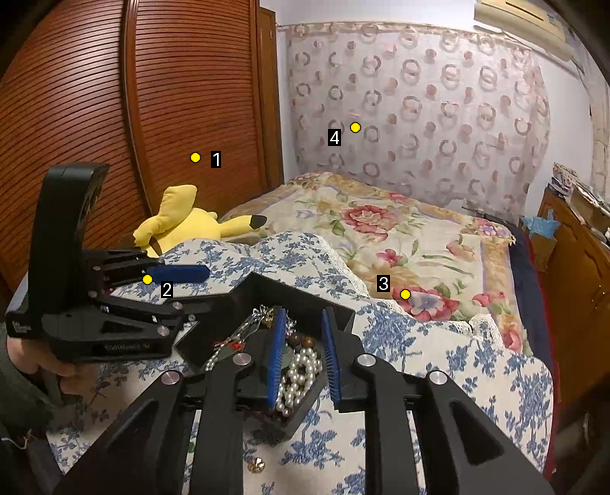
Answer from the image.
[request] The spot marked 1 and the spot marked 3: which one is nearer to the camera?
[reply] The spot marked 3.
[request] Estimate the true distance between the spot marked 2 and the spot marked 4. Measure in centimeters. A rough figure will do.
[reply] 203 centimetres.
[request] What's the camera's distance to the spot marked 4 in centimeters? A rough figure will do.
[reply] 176 centimetres.
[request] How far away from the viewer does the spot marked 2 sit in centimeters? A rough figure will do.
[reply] 17 centimetres.
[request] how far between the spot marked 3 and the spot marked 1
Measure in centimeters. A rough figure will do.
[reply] 98 centimetres.
